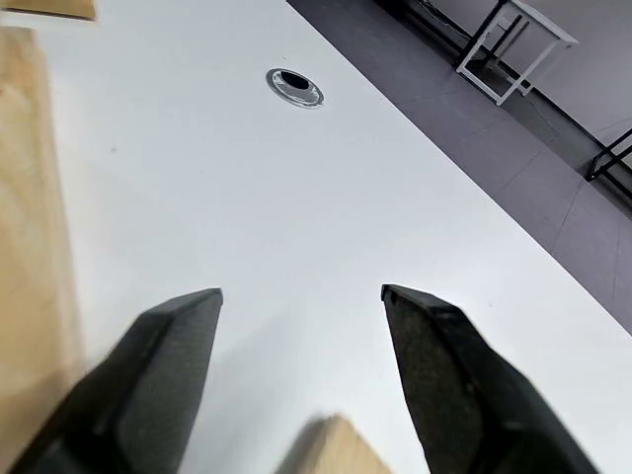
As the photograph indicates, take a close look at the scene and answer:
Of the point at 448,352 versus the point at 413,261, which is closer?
the point at 448,352

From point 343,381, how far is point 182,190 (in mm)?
142

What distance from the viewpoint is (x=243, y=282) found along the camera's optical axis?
0.162 meters

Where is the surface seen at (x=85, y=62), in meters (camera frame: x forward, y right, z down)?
(0.204, -0.157, -0.135)

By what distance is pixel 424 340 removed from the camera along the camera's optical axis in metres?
0.073

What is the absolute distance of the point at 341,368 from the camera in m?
0.155

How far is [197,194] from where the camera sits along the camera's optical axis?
0.183 meters

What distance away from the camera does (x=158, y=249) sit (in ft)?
0.509

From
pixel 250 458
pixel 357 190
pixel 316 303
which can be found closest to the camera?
pixel 250 458

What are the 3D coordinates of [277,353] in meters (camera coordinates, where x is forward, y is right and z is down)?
(0.148, -0.018, 0.047)

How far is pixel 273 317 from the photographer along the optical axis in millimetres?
157

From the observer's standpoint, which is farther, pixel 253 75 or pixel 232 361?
pixel 253 75

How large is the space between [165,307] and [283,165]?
17.1cm

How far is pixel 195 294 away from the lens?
89 mm

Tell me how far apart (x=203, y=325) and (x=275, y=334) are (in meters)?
0.070

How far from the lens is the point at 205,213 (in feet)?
0.584

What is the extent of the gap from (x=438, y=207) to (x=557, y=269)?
0.436 feet

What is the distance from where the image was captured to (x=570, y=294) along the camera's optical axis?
10.65 inches

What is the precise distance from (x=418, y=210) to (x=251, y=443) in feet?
0.690

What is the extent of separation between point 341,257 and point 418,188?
125 mm

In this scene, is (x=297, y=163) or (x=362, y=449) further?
(x=297, y=163)

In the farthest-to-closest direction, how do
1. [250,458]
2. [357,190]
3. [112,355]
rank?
[357,190] > [250,458] > [112,355]

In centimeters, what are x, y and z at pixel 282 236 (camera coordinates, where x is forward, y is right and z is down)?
(18.9, -2.0, -1.4)
